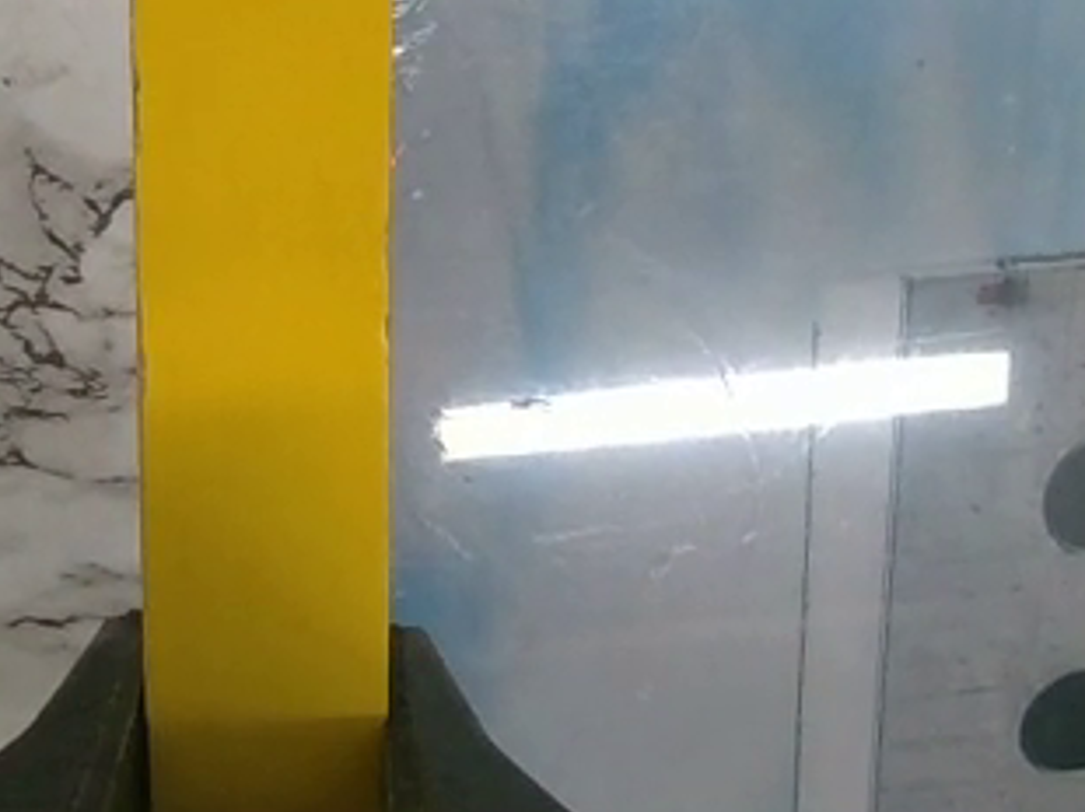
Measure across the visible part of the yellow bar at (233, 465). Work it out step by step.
Actual size ~ 1.9 cm
Edges: (145, 465), (386, 465)
Size in pixels = 386 - 145 = 241 px
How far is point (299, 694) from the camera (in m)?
0.11
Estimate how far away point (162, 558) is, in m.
0.11
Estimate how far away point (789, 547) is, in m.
0.18
